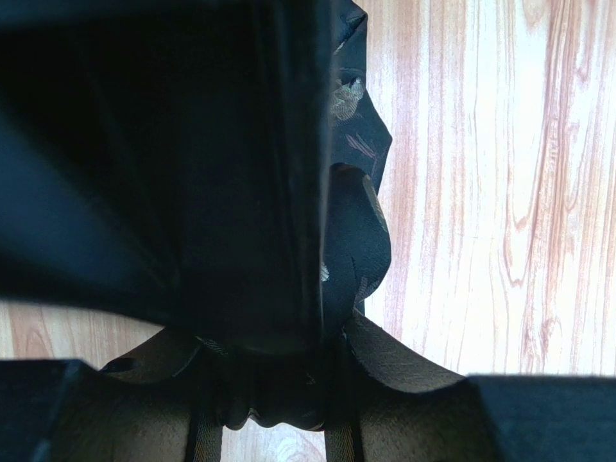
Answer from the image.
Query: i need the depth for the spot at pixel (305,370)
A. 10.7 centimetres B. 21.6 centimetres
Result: A
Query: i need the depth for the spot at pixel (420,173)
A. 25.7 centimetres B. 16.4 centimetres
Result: B
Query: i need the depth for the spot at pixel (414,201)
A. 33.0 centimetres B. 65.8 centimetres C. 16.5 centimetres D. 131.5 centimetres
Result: C
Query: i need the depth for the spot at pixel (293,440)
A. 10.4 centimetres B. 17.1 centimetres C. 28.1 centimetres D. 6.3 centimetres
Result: B
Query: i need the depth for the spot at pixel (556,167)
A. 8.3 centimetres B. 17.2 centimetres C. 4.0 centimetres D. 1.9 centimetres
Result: B
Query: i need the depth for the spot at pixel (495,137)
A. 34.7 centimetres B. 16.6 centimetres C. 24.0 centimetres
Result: B
